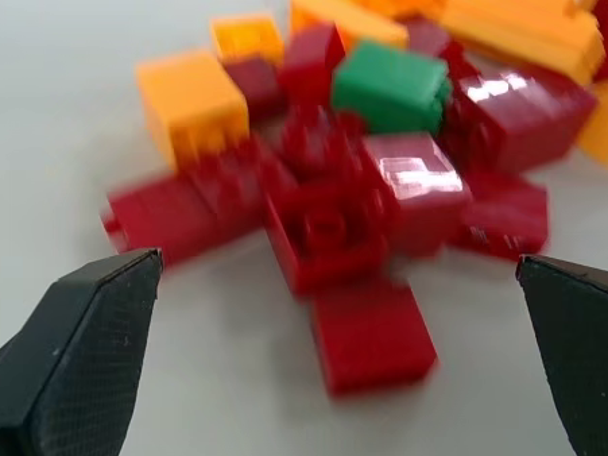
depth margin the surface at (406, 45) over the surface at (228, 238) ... 2.1 in.
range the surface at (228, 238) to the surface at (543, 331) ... 4.5 in.
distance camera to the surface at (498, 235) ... 7.1 in.
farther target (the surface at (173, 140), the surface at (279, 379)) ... The surface at (173, 140).
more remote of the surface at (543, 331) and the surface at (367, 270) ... The surface at (367, 270).
